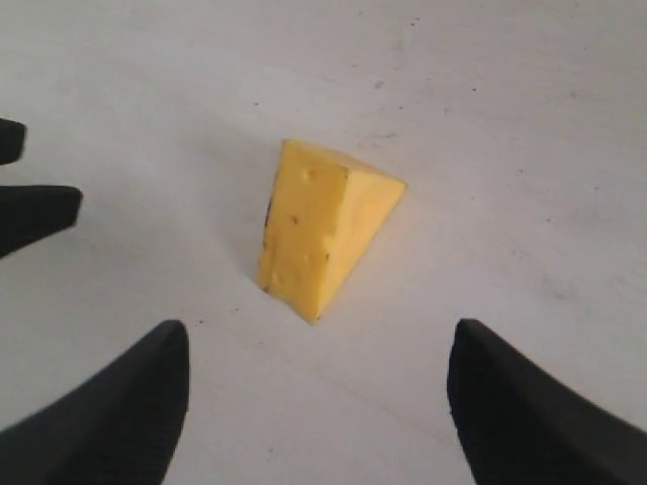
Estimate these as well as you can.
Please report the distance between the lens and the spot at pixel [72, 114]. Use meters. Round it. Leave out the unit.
0.33

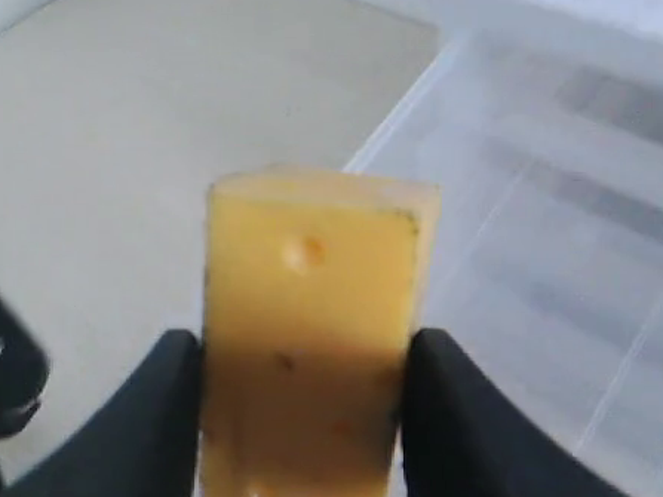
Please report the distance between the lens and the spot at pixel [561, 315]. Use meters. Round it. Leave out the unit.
0.37

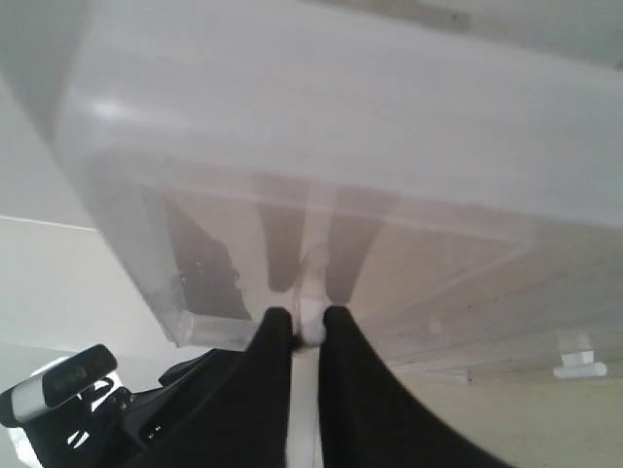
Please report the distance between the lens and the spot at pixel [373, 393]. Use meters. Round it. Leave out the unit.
0.08

